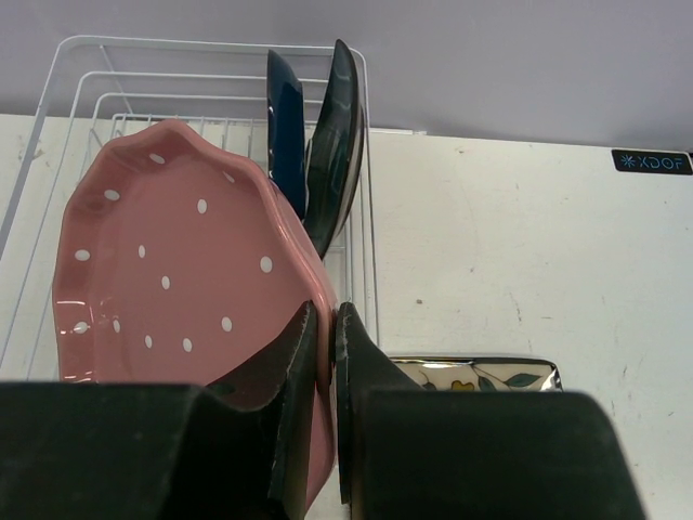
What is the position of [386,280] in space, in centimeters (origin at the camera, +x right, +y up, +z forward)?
(4.3, -1.5, 46.5)

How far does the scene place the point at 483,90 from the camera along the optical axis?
0.482 m

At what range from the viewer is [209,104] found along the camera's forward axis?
49.7cm

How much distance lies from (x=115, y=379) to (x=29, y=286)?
0.300 m

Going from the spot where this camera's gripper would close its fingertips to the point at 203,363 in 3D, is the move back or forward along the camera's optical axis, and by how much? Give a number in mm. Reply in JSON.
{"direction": "forward", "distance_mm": 32}

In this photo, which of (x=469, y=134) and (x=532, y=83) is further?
(x=469, y=134)

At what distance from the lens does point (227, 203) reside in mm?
162

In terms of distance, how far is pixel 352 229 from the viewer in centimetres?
48.2

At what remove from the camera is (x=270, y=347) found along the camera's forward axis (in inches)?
3.98

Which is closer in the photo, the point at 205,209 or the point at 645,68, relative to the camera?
the point at 205,209

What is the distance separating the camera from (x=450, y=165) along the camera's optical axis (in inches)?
20.60

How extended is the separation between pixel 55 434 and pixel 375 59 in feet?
1.575

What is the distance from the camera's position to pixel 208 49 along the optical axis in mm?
433

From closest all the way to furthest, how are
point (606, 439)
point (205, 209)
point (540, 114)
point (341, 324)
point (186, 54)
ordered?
point (606, 439) < point (341, 324) < point (205, 209) < point (186, 54) < point (540, 114)

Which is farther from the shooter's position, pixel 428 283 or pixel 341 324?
pixel 428 283

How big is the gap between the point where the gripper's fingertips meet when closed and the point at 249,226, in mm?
44

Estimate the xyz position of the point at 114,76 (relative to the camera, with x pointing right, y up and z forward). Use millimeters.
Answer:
(-254, 208, 459)

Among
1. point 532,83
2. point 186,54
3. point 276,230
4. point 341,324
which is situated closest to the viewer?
point 341,324

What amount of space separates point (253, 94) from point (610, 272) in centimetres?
46.4

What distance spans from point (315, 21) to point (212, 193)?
322mm

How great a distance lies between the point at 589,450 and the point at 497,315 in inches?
17.98

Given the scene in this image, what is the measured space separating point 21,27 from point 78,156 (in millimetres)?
129

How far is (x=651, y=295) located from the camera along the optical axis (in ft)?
1.603

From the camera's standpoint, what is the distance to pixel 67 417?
0.107ft

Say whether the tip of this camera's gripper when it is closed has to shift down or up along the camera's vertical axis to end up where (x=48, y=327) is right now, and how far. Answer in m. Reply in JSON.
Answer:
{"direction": "down", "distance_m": 0.044}

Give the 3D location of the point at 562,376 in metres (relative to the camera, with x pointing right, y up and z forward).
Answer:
(0.229, -0.117, 0.446)

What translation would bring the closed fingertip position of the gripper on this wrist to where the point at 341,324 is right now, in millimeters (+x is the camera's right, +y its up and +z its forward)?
(5, 0, -29)
